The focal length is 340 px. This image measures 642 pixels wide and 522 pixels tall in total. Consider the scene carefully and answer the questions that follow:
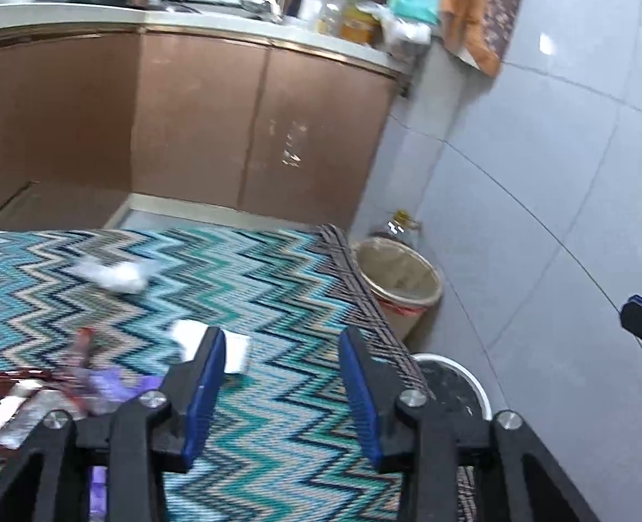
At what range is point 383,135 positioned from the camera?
1130 millimetres

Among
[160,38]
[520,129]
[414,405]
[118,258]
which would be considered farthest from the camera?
[160,38]

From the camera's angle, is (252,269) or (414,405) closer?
(414,405)

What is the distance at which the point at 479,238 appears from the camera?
2.547 feet

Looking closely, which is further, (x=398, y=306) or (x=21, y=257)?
(x=398, y=306)

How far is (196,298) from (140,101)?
97.4 centimetres

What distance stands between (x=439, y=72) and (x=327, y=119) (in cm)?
42.4

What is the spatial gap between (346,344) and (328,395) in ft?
0.737

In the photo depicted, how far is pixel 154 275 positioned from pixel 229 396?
178 mm

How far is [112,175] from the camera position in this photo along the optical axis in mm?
938

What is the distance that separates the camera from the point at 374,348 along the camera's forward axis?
37.5cm

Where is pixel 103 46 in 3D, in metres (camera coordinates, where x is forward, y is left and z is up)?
(0.613, 0.560, 0.568)

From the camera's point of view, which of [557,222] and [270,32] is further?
[270,32]

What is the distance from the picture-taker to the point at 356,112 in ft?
3.533

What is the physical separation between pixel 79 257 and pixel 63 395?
21.0cm

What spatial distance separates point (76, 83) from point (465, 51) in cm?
101.8

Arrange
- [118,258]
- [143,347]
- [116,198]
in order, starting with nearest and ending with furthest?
1. [143,347]
2. [118,258]
3. [116,198]

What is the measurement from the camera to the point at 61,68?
1.557 ft

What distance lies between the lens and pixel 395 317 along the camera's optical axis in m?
0.836

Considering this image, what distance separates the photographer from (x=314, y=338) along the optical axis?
1.206ft

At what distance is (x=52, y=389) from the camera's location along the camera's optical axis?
0.621 ft

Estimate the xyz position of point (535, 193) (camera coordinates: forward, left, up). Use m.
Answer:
(0.596, -0.458, 0.134)

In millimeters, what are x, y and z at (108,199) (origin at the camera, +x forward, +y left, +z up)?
(951, 711, 205)
